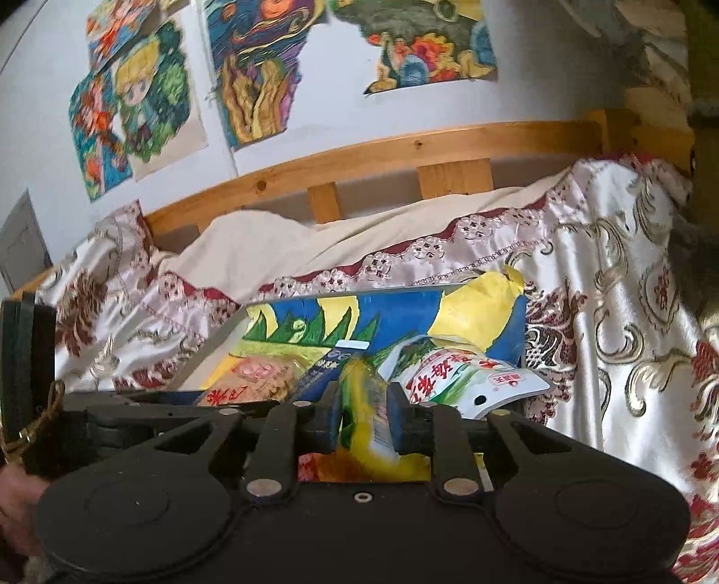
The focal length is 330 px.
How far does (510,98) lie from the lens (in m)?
0.449

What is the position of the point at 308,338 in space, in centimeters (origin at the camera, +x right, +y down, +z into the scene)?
(-6.5, 3.2, 38.7)

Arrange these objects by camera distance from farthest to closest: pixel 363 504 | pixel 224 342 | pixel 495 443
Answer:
1. pixel 224 342
2. pixel 495 443
3. pixel 363 504

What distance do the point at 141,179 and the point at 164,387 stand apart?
1.950 ft

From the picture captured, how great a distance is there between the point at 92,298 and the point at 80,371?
0.134 meters

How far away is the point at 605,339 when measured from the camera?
0.692 feet

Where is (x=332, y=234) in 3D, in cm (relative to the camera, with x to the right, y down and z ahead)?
(-4.8, -11.5, 50.3)

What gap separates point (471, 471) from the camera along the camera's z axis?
0.061 meters

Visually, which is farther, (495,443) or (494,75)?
(494,75)

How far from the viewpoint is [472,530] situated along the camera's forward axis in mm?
44

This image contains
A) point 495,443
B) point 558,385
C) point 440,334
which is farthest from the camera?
point 440,334

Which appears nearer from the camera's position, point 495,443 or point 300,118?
point 495,443

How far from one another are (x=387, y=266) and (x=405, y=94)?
323mm

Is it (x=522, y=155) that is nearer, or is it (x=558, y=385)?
(x=558, y=385)

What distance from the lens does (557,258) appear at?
0.314 metres

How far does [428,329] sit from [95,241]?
0.623 meters

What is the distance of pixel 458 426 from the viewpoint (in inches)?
3.21

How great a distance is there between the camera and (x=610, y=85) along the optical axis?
0.375 meters

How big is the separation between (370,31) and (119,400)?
62.6cm

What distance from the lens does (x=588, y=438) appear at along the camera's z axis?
156 millimetres

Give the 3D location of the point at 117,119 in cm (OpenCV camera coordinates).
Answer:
(-62.3, -48.3, 57.2)

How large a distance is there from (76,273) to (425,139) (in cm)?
64.5

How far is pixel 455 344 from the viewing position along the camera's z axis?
0.836 feet
